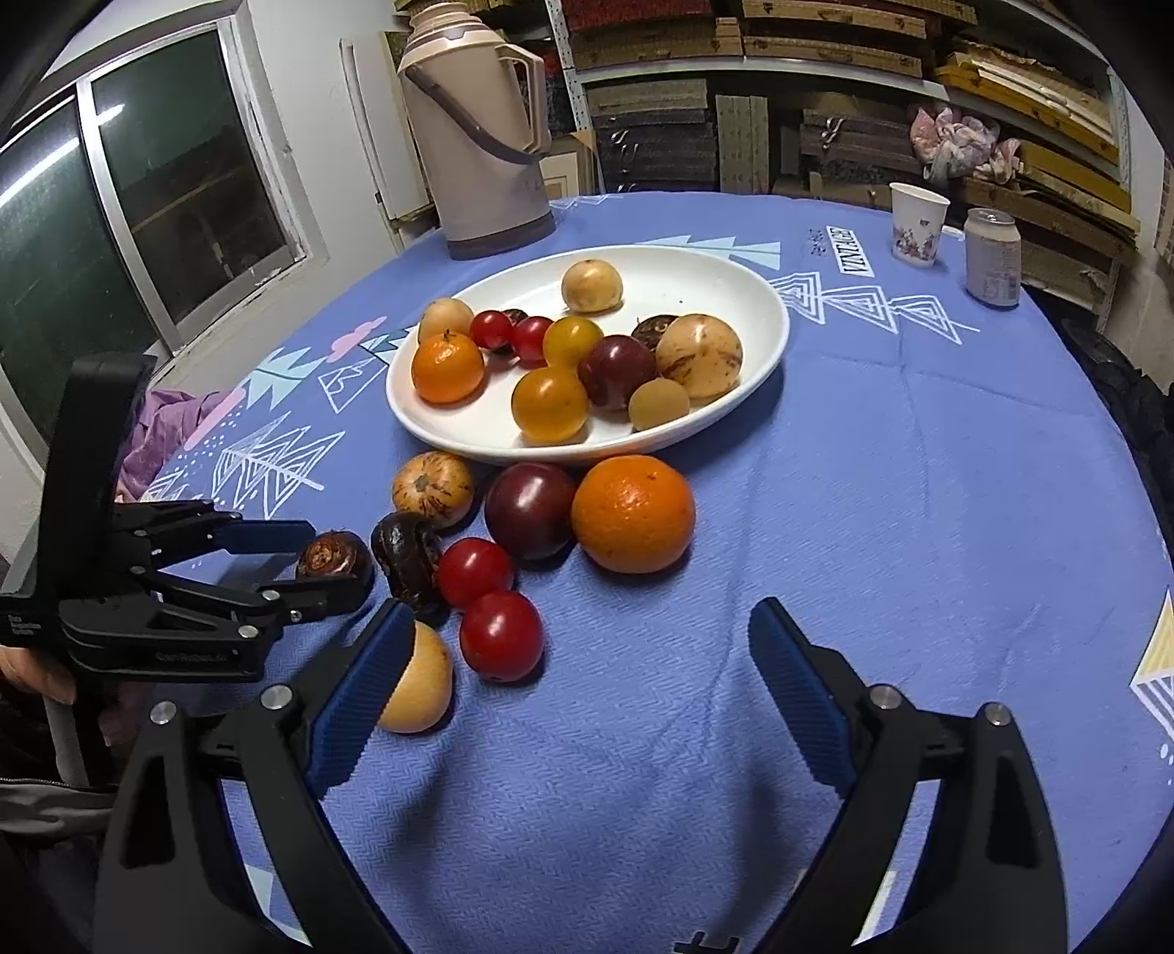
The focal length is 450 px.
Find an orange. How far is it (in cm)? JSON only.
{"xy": [633, 514], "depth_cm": 15.7}
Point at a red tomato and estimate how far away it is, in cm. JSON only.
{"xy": [499, 627], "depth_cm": 14.4}
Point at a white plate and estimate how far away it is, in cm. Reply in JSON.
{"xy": [662, 279], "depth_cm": 33.5}
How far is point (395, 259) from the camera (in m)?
0.62
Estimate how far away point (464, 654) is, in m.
0.14
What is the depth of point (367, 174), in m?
1.20
